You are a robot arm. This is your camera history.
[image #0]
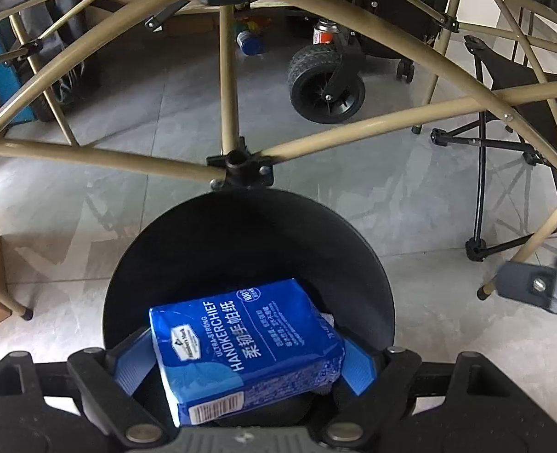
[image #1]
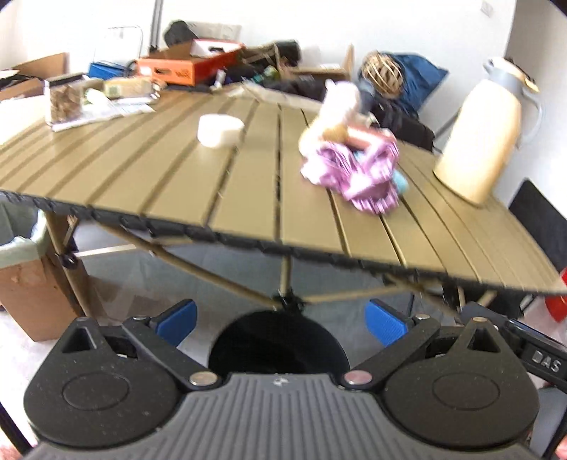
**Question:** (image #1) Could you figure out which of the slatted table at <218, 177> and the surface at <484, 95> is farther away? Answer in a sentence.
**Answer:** Out of the slatted table at <218, 177> and the surface at <484, 95>, the one further from the camera is the surface at <484, 95>.

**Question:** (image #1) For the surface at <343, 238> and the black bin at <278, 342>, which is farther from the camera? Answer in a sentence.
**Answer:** Of the surface at <343, 238> and the black bin at <278, 342>, the more remote from the camera is the black bin at <278, 342>.

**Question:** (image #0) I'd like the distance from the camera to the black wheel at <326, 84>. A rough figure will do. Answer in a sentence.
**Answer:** Seen from the camera, the black wheel at <326, 84> lies at a depth of 67 cm.

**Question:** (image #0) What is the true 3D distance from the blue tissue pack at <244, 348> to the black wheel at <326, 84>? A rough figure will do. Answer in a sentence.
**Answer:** The black wheel at <326, 84> lies at a distance from the blue tissue pack at <244, 348> of about 66 cm.

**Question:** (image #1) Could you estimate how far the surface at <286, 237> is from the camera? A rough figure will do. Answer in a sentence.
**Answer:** The range from the camera to the surface at <286, 237> is 22 cm.

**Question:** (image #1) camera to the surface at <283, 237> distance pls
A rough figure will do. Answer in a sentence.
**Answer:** The range from the camera to the surface at <283, 237> is 22 cm.

